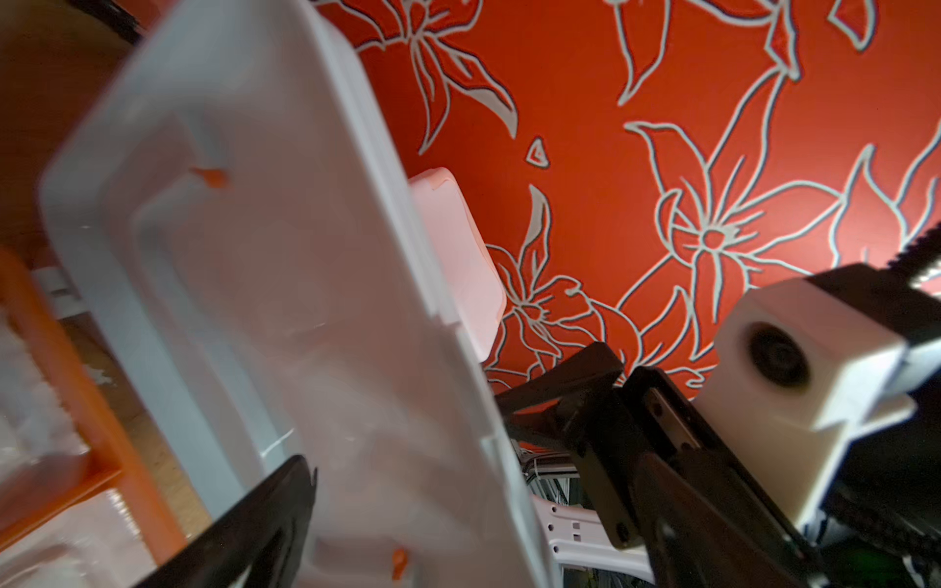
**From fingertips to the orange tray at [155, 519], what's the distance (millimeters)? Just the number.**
155

